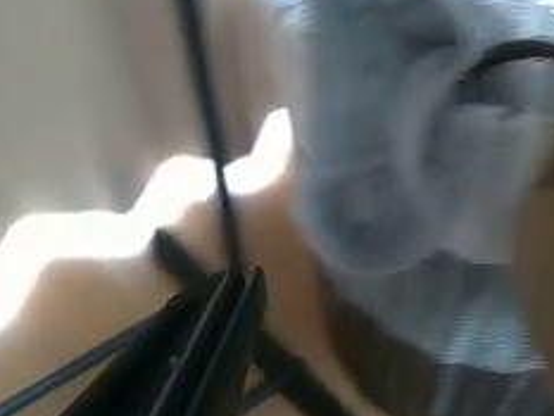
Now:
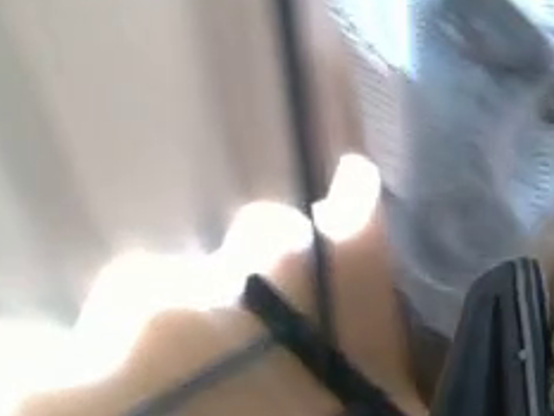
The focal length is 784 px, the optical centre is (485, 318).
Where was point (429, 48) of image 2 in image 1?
[328, 14]
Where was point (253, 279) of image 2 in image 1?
[159, 233]
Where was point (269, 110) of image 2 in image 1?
[184, 60]
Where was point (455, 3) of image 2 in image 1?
out of view
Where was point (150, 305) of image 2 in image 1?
[58, 266]
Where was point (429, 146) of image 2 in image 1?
[330, 121]
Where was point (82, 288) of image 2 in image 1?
out of view
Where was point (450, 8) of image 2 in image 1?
out of view
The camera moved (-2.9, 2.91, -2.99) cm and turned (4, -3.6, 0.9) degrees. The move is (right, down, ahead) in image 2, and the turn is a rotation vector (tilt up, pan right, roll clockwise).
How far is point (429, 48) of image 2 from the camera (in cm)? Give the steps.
Match in image 1: (328, 14)
Lens distortion: small
With the camera's turn undone = (328, 14) rotated by (-4, 3.6, -0.9) degrees = (378, 80)
Disparity in x = 378 - 429 = -51 px
Pixels from centre = 378 - 485 = -107 px
Depth = (focal length × move right - pixels from centre × move ahead) / disparity = (784 × (-2.9) - (-107) × (-2.99)) / (-51) = (-2273.6 - 319.93) / (-51) = -2593.53 / (-51) = 50.9 cm
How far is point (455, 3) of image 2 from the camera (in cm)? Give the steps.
Match in image 1: out of view, so can't triangulate
Depth ≈ 50.3 cm
